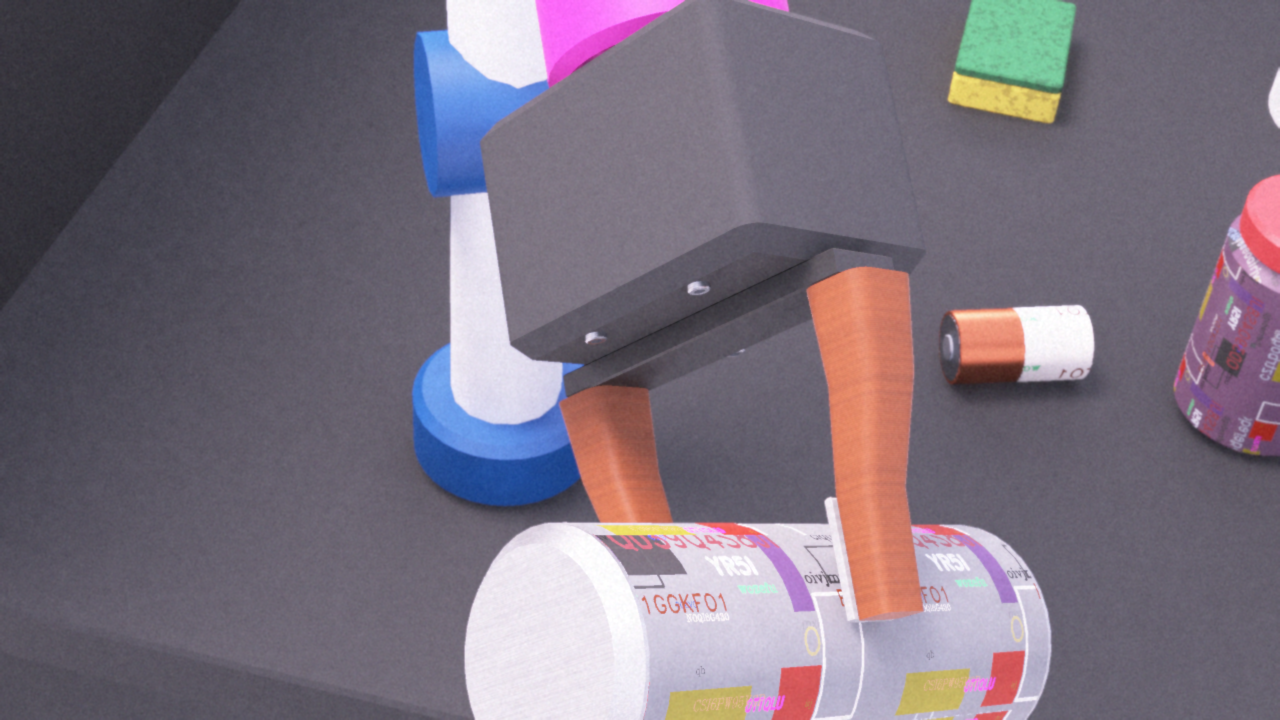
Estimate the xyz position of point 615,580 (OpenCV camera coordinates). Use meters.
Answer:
(-0.005, 0.041, 0.339)

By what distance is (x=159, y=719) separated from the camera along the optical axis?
1.13 metres

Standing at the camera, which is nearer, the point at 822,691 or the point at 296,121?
the point at 822,691

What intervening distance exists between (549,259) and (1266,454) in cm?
48.6

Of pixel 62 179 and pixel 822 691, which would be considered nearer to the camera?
pixel 822 691

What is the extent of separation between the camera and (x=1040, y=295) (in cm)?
87.7

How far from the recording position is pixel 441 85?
2.061 feet

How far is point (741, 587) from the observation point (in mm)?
357

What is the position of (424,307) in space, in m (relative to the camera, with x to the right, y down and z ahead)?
(-0.099, -0.024, 0.841)

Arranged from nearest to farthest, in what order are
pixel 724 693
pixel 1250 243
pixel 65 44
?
pixel 724 693
pixel 1250 243
pixel 65 44

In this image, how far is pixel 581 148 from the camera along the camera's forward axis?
408 mm

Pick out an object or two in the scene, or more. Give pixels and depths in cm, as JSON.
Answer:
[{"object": "can", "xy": [747, 628], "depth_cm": 35.3}]

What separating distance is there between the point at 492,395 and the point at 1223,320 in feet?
1.01

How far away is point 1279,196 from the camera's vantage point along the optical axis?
0.76 metres

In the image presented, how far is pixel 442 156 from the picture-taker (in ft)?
2.08

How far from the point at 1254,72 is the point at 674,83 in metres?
0.74

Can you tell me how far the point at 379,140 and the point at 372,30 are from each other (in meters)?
0.10

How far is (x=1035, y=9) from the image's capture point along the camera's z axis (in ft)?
3.35
